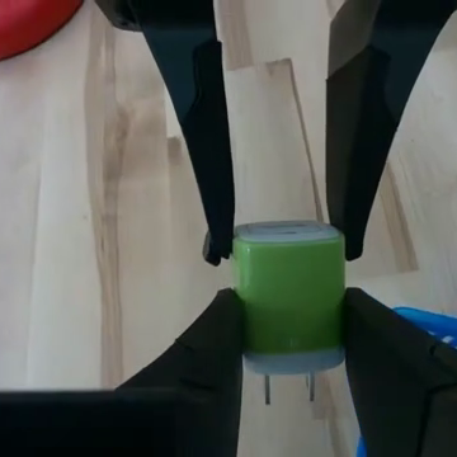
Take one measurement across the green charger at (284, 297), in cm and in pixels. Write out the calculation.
Actual size: about 2.4 cm
Endpoints: (240, 297), (342, 297)
Apparent size = 342 - 240 = 102 px
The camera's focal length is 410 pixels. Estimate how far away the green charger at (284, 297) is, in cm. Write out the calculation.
Depth = focal length * actual size / apparent size = 410 * 2.4 / 102 = 9.6 cm
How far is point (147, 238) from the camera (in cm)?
24.3
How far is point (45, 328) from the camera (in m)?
0.23
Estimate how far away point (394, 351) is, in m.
0.07
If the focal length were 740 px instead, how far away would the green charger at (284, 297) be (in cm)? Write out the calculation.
Depth = focal length * actual size / apparent size = 740 * 2.4 / 102 = 17.4 cm
